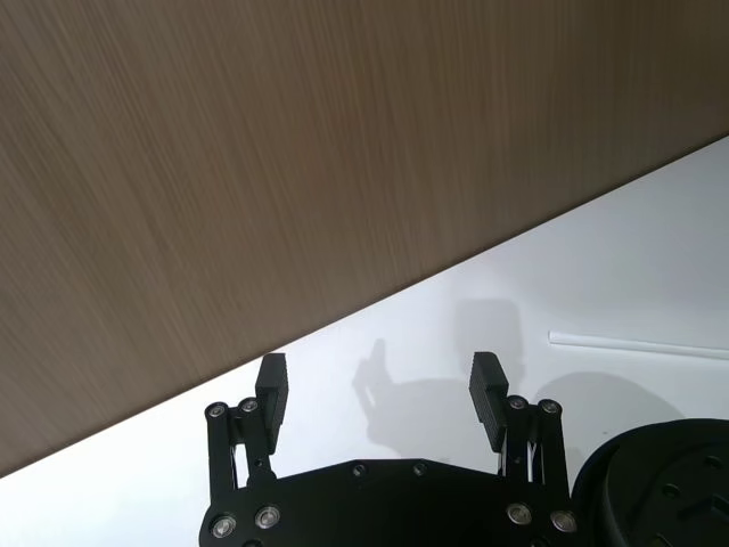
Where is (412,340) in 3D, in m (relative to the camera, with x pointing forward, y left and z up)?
(0.382, -0.042, -0.055)

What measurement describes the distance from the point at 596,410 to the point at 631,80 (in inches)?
15.16

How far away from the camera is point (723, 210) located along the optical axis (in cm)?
44.5

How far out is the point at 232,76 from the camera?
0.311 meters

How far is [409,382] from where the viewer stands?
1.115ft

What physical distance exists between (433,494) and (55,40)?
315mm

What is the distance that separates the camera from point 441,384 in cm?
33.0

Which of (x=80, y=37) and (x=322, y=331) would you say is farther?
(x=322, y=331)

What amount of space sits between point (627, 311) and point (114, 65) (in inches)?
15.93

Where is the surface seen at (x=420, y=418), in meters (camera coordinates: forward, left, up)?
(0.307, -0.039, -0.098)

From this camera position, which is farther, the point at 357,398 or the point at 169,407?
the point at 169,407

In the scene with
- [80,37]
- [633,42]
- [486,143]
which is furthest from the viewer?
[633,42]

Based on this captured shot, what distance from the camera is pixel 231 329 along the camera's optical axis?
1.267ft

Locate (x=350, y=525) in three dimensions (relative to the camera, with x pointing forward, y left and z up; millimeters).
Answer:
(107, 3, -60)

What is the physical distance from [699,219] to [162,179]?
0.493 metres

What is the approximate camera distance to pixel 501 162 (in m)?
0.446

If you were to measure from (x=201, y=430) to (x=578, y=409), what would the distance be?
273 mm

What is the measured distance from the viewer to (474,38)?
0.380 m

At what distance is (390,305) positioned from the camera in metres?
0.434

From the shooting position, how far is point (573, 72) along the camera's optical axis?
1.446 ft

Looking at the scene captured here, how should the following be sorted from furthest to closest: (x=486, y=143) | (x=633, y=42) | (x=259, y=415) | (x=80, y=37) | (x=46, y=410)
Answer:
(x=633, y=42)
(x=486, y=143)
(x=46, y=410)
(x=80, y=37)
(x=259, y=415)

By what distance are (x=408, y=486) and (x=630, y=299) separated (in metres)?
0.324
